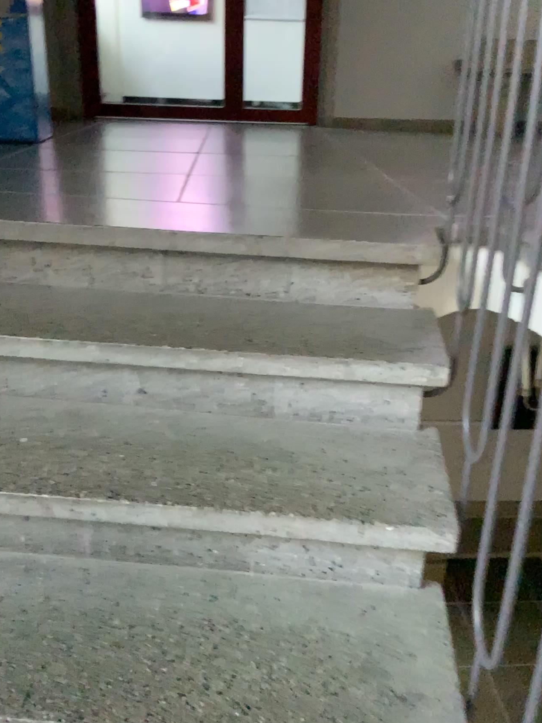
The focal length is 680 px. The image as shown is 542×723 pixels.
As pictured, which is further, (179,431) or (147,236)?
(147,236)

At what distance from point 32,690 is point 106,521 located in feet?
0.94

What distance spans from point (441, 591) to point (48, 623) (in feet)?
2.21

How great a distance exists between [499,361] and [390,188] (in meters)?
1.36

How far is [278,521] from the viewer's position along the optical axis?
1.16 metres

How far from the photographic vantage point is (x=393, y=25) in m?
4.68

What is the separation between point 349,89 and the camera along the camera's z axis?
190 inches

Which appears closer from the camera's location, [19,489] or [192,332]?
[19,489]

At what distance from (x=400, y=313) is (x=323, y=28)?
381 centimetres

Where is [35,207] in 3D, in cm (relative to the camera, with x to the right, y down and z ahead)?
(-66, -43, 191)

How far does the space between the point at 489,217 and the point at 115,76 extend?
4.39 meters

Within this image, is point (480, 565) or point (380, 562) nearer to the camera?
point (480, 565)

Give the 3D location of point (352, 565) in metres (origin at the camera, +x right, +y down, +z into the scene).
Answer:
(0.15, 0.36, 1.22)

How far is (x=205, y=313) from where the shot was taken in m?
1.59

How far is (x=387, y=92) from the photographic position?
15.8 ft

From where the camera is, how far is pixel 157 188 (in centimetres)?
219

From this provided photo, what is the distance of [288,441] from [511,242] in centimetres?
58

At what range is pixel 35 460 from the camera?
1286 mm

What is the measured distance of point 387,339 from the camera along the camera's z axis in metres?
1.46

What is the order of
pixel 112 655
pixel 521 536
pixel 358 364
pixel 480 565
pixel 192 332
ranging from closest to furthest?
pixel 521 536
pixel 480 565
pixel 112 655
pixel 358 364
pixel 192 332

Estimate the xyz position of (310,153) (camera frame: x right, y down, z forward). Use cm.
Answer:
(19, -101, 329)

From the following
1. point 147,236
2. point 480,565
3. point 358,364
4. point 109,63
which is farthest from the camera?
point 109,63

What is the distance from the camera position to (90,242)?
65.1 inches
